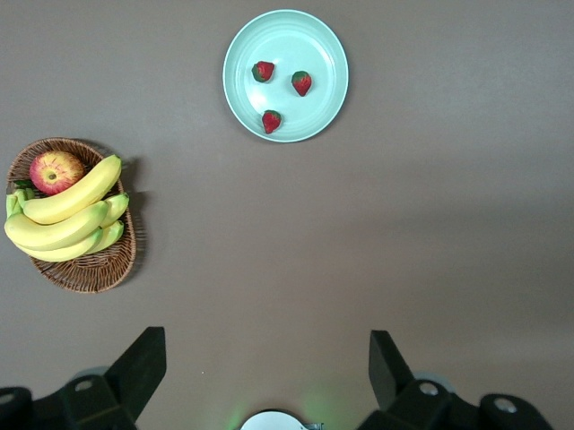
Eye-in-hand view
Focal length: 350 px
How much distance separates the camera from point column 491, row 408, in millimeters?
In camera coordinates, point column 491, row 408 has a depth of 95 mm.
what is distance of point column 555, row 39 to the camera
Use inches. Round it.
The range from the camera to point column 555, row 39 is 22 in.
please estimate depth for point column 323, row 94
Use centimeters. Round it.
Seen from the camera, point column 323, row 94 lies at a depth of 57 cm.
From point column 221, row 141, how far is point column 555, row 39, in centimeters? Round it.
The estimated distance from point column 555, row 39 to point column 221, row 141 is 56 cm.
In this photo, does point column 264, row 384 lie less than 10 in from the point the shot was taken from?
No.
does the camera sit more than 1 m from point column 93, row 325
No.
